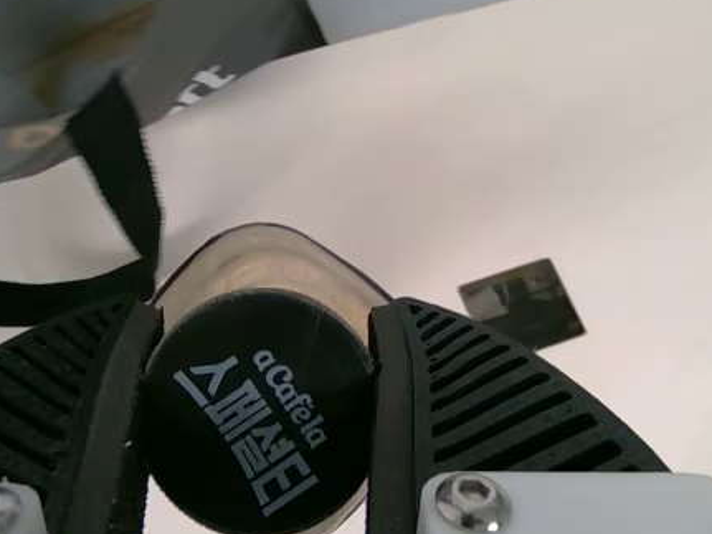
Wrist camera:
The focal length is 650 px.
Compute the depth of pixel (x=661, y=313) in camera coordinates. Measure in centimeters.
approximately 39.3 cm
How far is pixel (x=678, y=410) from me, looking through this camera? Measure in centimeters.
approximately 37.1 cm
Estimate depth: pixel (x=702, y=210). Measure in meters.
approximately 0.421 m
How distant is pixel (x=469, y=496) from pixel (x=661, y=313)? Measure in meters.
approximately 0.364 m
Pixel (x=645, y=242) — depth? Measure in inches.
approximately 16.2 in
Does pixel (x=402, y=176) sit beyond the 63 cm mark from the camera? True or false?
false
